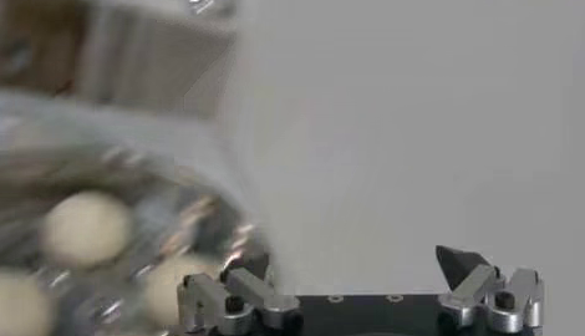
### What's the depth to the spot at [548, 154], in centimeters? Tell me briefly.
Seen from the camera, the spot at [548, 154] lies at a depth of 36.6 cm.

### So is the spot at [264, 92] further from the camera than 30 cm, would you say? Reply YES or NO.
YES

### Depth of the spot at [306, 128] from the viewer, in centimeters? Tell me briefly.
From the viewpoint of this photo, the spot at [306, 128] is 72.1 cm away.

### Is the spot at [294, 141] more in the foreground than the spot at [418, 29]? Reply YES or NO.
NO

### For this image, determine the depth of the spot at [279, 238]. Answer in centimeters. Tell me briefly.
The z-distance from the camera to the spot at [279, 238] is 75.9 cm.

